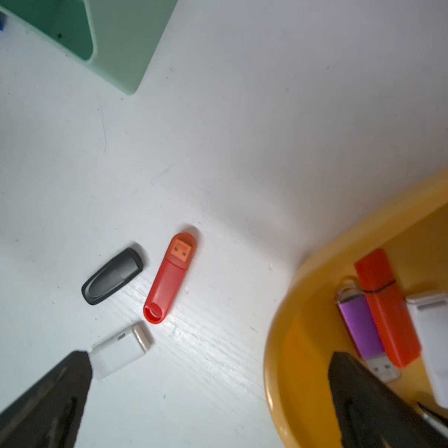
How far are you from the red flash drive? Measure from the fingertips. Give it in meters. Digits only.
0.074

